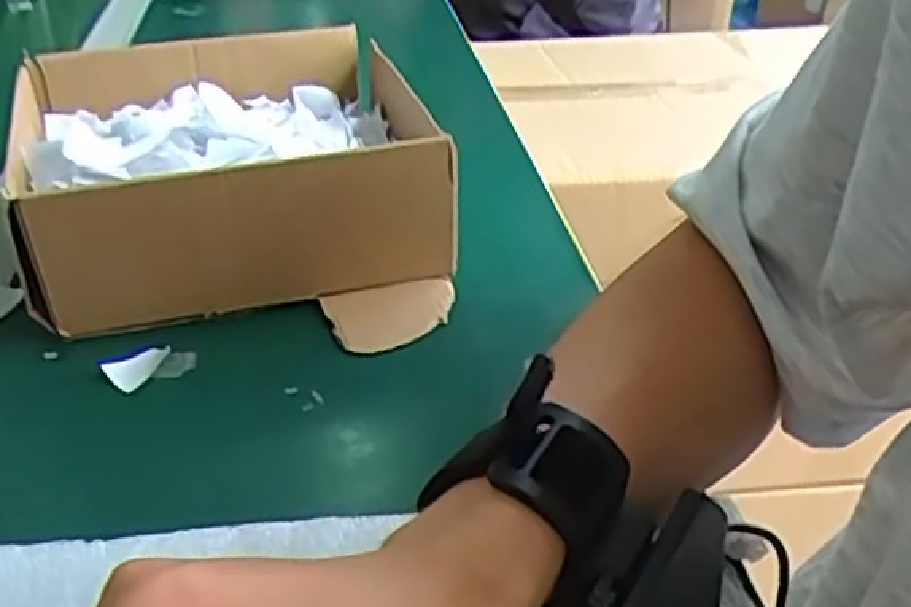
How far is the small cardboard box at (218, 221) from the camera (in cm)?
53.2
